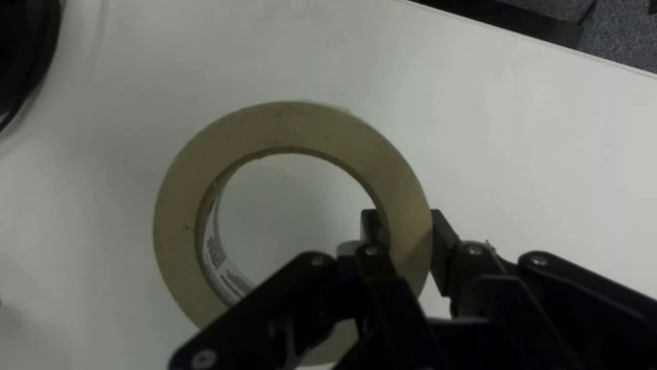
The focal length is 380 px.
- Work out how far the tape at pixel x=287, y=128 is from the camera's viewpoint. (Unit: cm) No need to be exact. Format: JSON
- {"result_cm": 14}
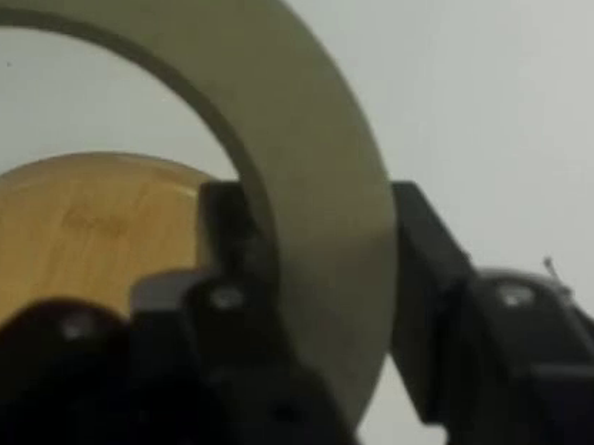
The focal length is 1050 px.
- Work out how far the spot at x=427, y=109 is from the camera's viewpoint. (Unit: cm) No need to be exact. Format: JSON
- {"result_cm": 37}
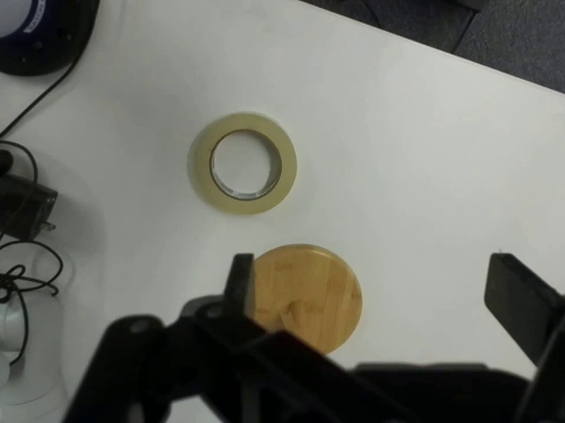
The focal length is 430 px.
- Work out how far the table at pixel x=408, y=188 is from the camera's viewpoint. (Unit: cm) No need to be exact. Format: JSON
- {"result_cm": 51}
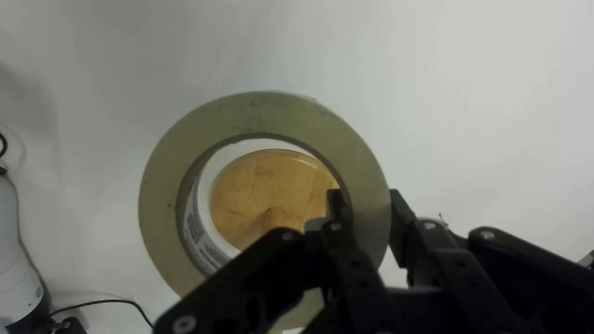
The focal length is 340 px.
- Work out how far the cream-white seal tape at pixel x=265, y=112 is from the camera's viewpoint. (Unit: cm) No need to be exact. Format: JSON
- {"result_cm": 14}
